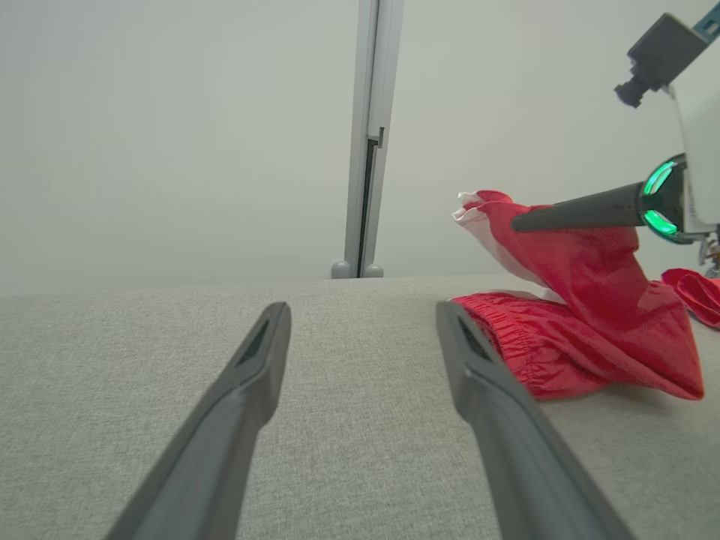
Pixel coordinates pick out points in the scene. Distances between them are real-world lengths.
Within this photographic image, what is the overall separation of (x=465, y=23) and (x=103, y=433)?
2.348 ft

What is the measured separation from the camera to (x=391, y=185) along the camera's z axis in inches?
28.02

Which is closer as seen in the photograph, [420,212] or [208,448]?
[208,448]

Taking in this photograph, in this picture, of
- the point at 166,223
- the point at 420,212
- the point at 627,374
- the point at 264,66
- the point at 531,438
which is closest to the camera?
the point at 531,438

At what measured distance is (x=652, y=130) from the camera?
75.8 cm

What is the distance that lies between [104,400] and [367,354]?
0.187m

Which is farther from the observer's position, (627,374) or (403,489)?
(627,374)

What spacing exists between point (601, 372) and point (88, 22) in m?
0.746

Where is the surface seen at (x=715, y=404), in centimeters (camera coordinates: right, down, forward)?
(28.2, 10.6, 26.8)

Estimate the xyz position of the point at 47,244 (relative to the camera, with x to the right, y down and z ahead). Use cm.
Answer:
(-54.3, -4.4, 64.9)

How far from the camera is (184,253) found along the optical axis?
705 mm

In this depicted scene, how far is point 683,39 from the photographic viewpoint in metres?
0.179

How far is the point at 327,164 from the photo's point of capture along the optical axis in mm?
684

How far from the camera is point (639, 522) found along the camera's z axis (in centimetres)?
18.5

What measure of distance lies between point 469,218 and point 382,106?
0.407 m

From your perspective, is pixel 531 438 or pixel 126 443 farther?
pixel 126 443

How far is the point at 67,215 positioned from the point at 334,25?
542 mm

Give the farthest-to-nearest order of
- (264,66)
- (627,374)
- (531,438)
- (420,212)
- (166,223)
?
(420,212), (166,223), (264,66), (627,374), (531,438)

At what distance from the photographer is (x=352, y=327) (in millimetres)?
338

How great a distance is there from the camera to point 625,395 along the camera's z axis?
270 millimetres

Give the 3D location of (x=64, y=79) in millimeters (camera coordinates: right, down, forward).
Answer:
(-431, -280, 549)

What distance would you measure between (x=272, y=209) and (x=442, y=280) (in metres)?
0.381

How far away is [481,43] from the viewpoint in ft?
2.053
